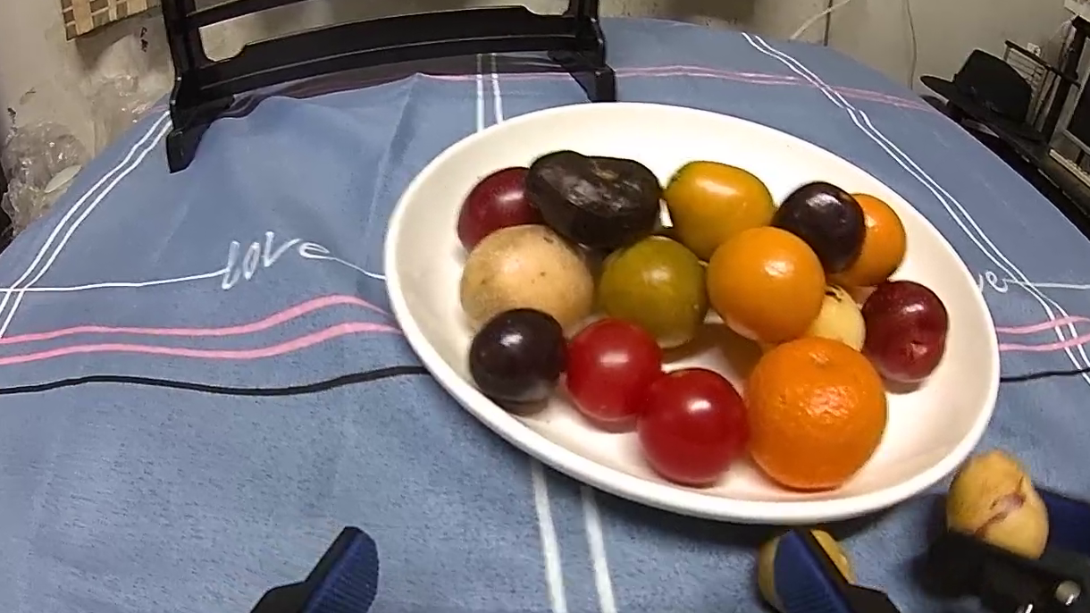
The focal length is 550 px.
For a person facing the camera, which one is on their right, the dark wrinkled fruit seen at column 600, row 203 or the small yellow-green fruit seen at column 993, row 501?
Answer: the dark wrinkled fruit
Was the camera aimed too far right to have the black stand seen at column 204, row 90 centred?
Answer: yes
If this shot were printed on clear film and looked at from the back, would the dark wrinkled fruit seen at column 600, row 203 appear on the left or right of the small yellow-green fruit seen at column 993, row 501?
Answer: right
